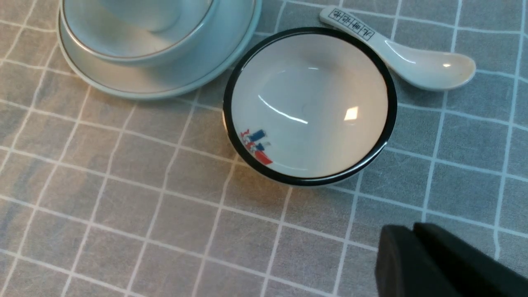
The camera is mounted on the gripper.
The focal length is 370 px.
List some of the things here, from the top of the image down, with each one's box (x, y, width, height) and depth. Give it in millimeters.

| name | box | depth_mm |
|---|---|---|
| white ceramic spoon | [320, 5, 156, 86] | 288 |
| white bowl with black rim | [224, 28, 173, 158] | 278 |

